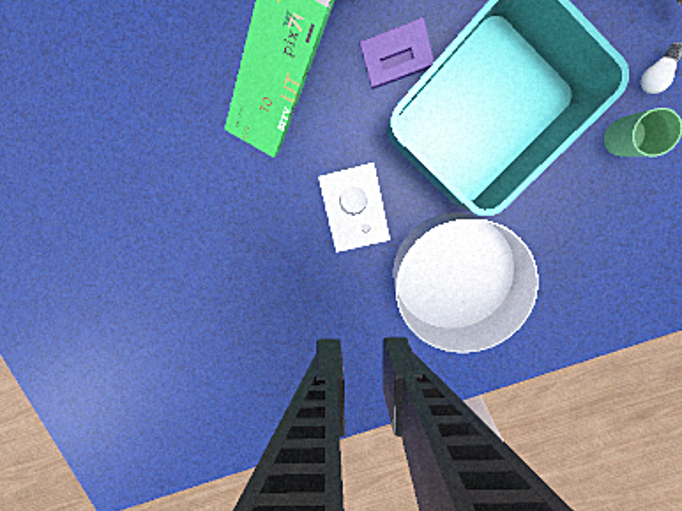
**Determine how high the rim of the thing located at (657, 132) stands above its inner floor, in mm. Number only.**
52

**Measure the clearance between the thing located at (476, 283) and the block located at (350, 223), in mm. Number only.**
16

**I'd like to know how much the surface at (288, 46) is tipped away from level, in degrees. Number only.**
32

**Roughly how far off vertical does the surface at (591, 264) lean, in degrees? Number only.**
90

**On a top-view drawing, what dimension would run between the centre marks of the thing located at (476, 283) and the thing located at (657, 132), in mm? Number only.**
201

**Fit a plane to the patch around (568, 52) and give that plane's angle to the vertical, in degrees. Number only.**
0

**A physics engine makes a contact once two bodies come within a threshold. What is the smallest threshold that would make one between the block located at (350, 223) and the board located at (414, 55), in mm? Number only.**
69

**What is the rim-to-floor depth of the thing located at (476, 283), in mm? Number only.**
67

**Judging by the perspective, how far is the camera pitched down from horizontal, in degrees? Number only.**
79

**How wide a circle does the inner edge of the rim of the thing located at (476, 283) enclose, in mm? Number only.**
124

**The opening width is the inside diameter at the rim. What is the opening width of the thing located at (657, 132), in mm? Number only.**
36

